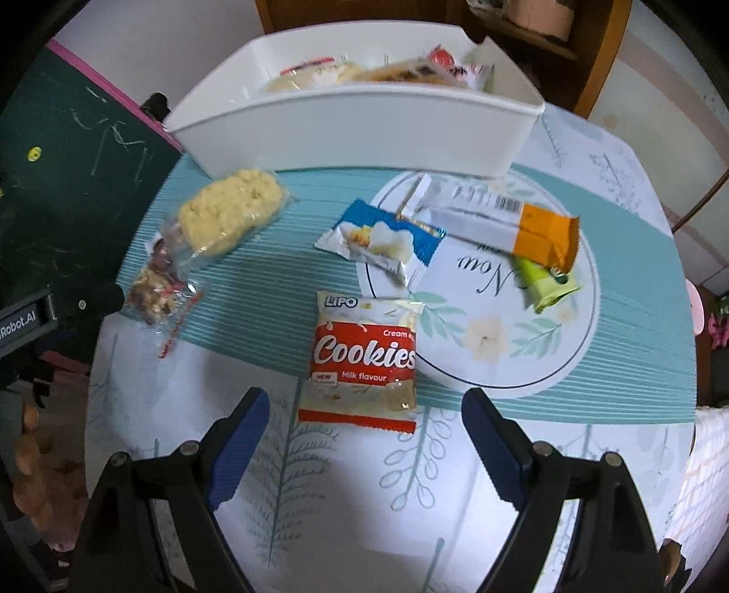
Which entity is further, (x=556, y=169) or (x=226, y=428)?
(x=556, y=169)

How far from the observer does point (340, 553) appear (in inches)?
5.14

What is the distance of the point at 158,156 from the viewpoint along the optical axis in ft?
1.26

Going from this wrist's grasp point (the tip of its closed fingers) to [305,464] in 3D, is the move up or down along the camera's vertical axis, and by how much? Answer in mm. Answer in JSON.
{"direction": "down", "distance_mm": 56}

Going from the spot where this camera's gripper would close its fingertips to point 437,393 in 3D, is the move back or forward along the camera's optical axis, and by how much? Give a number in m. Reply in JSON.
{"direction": "forward", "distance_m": 0.031}

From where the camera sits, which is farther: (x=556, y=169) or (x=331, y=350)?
(x=556, y=169)

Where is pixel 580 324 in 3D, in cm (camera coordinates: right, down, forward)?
(16.1, 0.8, 16.3)

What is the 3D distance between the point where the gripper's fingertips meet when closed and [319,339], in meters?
0.05

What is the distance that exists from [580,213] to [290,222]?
263 millimetres

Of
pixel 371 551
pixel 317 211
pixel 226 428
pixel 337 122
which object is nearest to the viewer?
pixel 226 428

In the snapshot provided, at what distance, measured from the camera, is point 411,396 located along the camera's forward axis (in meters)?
0.15

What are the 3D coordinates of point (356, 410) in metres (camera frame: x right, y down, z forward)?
(-0.005, 0.054, 0.151)

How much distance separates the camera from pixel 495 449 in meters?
0.08

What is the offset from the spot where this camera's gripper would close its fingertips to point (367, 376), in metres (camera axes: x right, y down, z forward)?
(0.000, -0.002, 0.022)

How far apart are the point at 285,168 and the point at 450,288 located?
0.18 meters

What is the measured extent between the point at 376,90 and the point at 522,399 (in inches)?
8.62

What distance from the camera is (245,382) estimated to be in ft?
0.56

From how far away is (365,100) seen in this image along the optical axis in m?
0.14

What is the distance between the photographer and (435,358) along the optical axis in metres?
0.17

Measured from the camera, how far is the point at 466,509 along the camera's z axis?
0.14 meters

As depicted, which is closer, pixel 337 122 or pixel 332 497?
pixel 332 497

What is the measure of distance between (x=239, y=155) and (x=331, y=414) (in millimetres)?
222

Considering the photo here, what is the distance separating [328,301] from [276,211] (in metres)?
0.09

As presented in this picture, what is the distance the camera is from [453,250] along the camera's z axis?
0.19 m

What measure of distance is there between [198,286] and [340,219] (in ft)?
0.41

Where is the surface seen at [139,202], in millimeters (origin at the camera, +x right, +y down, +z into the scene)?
(-439, -217, 374)

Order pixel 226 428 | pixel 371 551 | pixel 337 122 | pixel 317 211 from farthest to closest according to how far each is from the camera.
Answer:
pixel 317 211 > pixel 337 122 > pixel 371 551 > pixel 226 428
